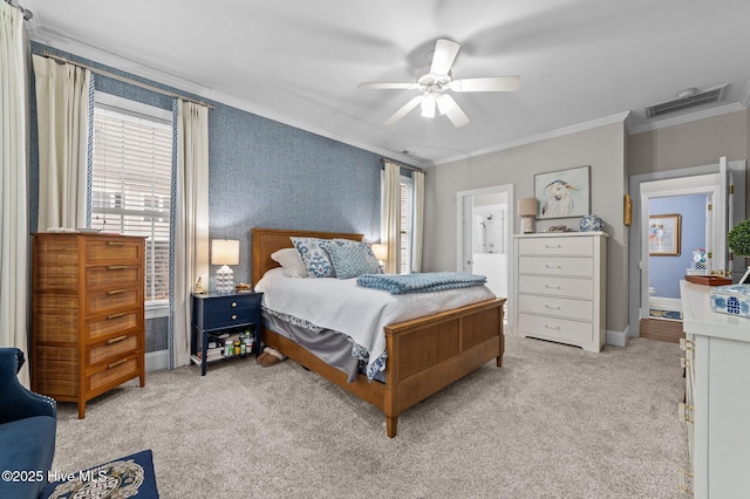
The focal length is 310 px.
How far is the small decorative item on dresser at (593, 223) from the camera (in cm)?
366.0
